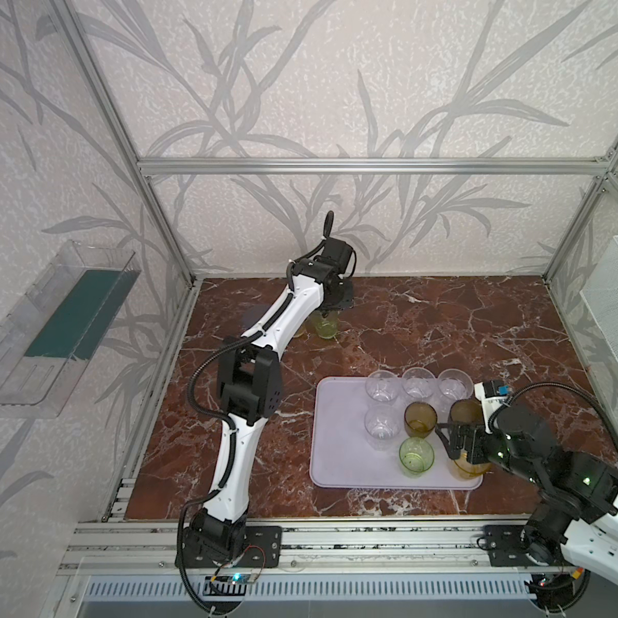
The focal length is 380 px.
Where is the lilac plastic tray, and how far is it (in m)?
(357, 434), 0.900 m
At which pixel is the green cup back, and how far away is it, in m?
(416, 454), 0.865 m
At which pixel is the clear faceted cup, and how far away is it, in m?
(457, 383), 0.940 m
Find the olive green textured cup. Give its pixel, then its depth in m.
(419, 419), 0.906 m
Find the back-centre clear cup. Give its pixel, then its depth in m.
(418, 383), 0.940 m
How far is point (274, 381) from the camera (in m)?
0.591
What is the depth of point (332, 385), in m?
0.984
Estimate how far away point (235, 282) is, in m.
1.225
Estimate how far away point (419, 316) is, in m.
1.140
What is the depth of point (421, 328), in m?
1.110
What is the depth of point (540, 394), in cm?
98.0
